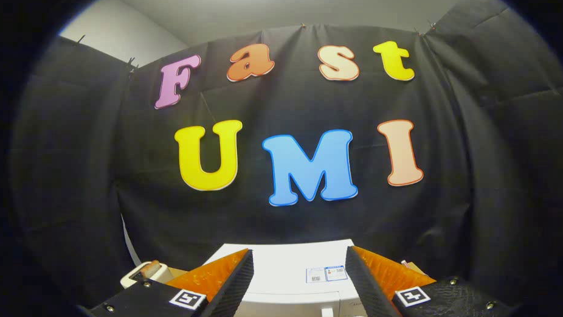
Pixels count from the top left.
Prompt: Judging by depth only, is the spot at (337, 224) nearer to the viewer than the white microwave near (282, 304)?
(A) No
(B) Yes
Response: A

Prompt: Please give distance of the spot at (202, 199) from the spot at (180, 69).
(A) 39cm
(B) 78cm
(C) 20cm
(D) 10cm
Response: B

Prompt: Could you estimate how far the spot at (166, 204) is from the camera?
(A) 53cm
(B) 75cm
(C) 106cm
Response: B

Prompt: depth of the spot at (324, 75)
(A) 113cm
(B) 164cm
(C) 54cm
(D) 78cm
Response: D

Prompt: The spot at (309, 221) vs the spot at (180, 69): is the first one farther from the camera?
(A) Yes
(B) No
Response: B

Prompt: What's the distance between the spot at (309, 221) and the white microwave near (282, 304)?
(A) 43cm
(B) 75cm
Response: A

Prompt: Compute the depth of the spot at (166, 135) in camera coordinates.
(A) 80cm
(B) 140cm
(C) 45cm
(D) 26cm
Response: A

